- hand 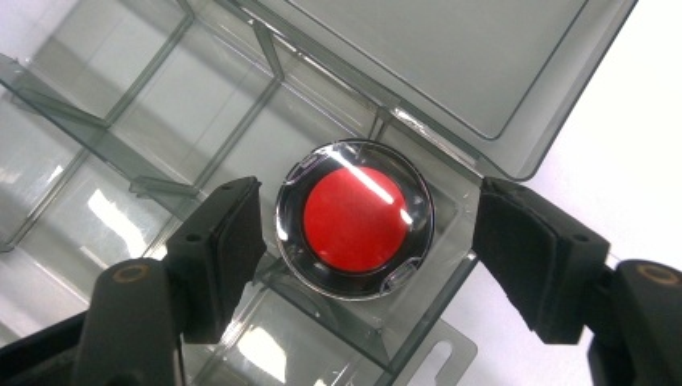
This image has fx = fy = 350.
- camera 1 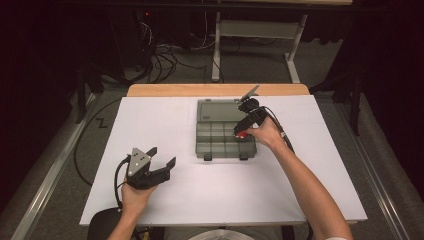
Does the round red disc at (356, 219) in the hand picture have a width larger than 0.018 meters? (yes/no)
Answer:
yes
